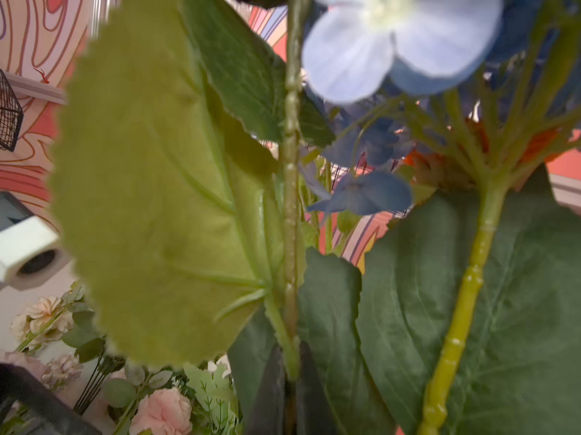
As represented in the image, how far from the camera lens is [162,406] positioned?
11.63 inches

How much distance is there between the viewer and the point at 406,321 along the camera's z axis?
0.338 feet

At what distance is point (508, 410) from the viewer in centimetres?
8.1

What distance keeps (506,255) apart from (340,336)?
75 mm

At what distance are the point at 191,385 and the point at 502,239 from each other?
378 mm

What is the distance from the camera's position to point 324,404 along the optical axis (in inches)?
2.44

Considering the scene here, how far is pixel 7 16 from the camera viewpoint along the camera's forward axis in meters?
0.475

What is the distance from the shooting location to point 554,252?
8.8 cm

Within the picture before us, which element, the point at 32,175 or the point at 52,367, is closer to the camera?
the point at 52,367

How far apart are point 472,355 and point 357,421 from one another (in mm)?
55

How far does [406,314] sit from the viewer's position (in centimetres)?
10.3

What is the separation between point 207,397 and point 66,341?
25.5cm

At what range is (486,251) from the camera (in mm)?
93

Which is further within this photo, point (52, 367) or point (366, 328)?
point (52, 367)

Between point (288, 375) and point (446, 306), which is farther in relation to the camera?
point (446, 306)

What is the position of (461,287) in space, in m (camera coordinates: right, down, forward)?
(0.067, 0.026, 0.095)

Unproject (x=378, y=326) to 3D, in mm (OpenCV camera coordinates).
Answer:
(39, 45, 107)

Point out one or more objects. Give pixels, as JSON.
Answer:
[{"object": "green stem", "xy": [291, 225]}]
